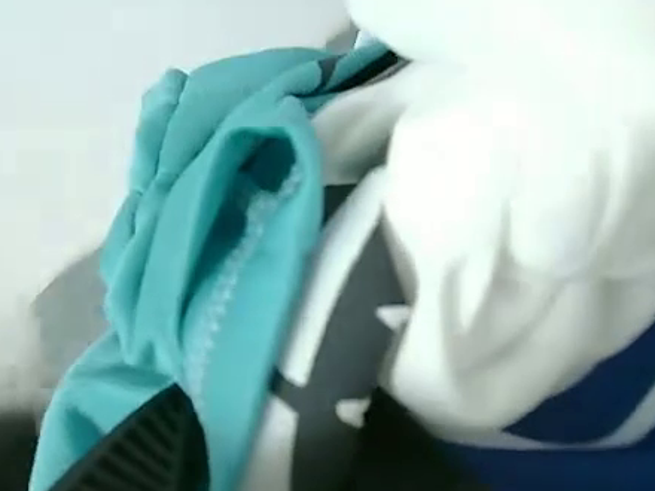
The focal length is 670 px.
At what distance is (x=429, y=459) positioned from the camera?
3.98 inches

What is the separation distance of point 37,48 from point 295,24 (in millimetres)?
162

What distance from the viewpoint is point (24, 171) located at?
1.591ft

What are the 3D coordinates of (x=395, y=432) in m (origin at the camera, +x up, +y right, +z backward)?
(-0.030, 0.011, -0.108)

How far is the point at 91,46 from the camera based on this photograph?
16.61 inches

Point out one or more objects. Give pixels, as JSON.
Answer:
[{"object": "teal shirt", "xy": [215, 225]}, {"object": "white shirt", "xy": [541, 210]}]

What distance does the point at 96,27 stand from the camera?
41.2 centimetres

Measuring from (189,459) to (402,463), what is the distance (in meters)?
0.03

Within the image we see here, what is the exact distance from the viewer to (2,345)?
0.64 metres

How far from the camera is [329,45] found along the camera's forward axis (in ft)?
1.51

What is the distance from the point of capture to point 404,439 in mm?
106

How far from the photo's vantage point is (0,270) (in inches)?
22.03

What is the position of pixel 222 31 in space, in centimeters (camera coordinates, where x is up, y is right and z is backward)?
(13.6, -6.7, -43.4)

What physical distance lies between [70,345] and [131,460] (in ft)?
1.97

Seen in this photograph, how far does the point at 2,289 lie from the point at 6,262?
1.43 inches
